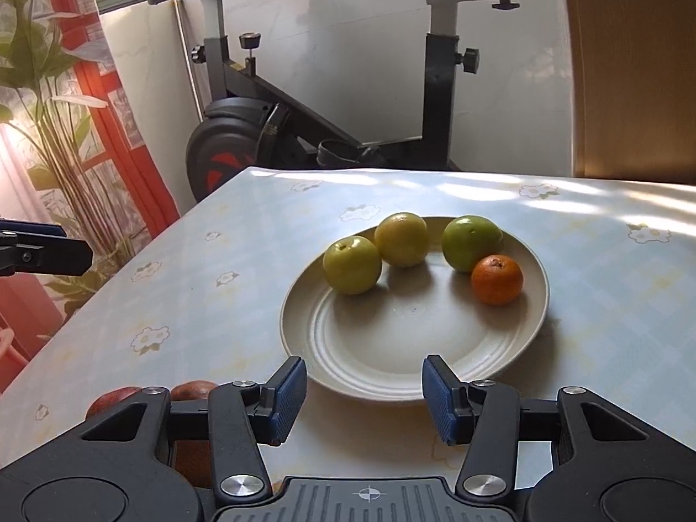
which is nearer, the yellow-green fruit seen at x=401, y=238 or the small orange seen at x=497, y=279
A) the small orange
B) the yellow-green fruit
A
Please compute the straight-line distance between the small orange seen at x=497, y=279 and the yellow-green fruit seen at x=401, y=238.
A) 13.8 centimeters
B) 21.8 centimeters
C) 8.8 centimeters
C
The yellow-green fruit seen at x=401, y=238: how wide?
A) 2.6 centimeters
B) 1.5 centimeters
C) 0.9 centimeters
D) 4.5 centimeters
D
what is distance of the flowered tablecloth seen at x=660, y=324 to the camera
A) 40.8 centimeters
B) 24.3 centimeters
B
